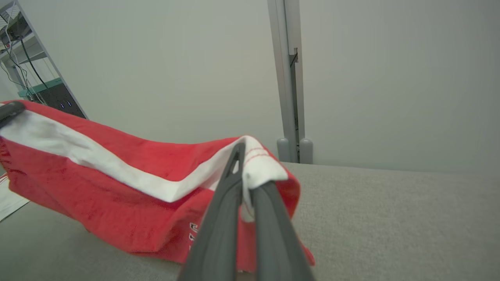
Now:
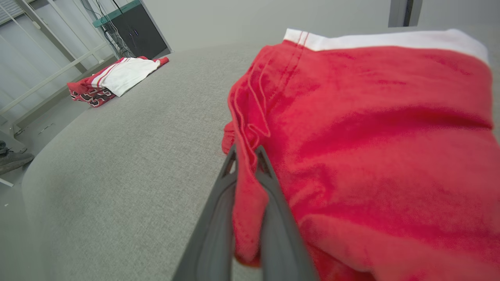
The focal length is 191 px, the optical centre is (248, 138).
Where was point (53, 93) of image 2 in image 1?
out of view
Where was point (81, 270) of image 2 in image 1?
out of view
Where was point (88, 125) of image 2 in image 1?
out of view
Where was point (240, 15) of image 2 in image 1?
[164, 112]
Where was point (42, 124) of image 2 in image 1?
out of view
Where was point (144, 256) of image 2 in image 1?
out of view
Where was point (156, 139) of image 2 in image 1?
out of view
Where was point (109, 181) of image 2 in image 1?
out of view
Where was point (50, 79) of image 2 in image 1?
out of view
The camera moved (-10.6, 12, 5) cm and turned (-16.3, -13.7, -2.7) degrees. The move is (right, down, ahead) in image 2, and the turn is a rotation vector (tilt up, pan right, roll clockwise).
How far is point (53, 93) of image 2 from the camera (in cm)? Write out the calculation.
In image 1: out of view, so can't triangulate
Estimated depth ≈ 235.6 cm
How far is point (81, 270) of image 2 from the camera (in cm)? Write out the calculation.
In image 1: out of view, so can't triangulate
Estimated depth ≈ 15.7 cm
